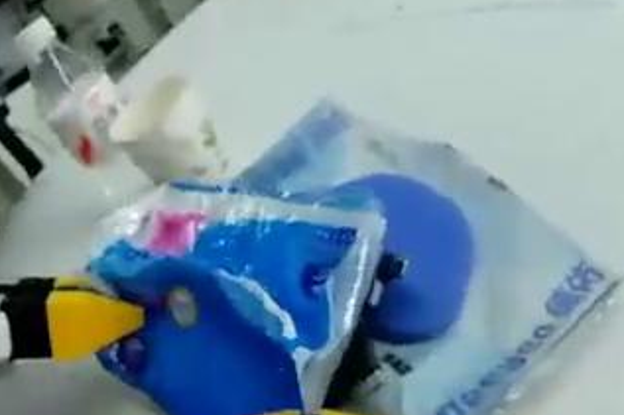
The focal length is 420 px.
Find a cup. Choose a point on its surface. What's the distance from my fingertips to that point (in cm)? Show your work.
Where the fingertips would meet: at (334, 382), depth ~ 12.8 cm
Cup: at (164, 130), depth ~ 24.2 cm
Ahead = object depth - fingertip depth = 24.2 - 12.8 = 11.4 cm
Right of the fingertips ~ -9.4 cm
Down from the fingertips ~ -10.5 cm
Straight-line distance = sqrt(ahead**2 + right**2 + down**2) = sqrt(11.4**2 + (-9.4)**2 + (-10.5)**2) = 18.1 cm
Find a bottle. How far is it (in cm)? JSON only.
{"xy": [75, 95], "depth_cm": 25.1}
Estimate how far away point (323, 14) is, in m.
0.484
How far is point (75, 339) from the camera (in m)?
0.153
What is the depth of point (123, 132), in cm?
26.5
